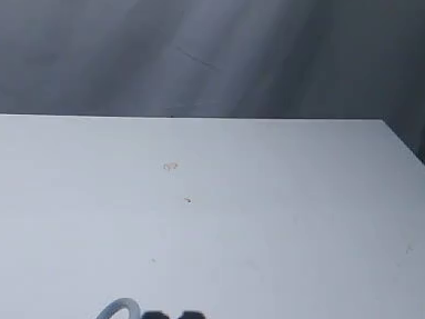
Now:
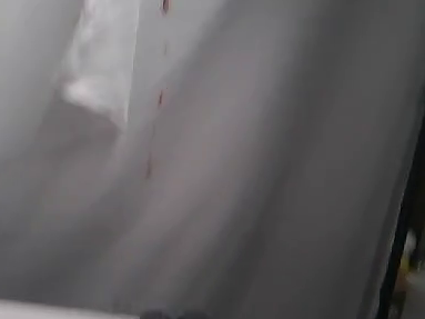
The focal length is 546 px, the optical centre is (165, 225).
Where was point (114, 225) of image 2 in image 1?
[158, 19]
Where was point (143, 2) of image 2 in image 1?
out of view
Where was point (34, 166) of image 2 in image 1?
out of view
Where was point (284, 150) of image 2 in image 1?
out of view
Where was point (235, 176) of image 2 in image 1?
out of view
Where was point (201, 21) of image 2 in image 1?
out of view
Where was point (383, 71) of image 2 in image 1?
out of view
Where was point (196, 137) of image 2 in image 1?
out of view
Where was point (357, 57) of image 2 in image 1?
out of view
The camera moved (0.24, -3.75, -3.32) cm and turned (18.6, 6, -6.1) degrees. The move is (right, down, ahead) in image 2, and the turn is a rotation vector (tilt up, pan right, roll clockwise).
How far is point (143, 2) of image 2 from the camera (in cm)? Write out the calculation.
Same point in image 1: out of view, so can't triangulate
Depth ≈ 89.5 cm
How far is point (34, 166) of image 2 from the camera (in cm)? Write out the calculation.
Same point in image 1: out of view, so can't triangulate
Depth ≈ 94.6 cm
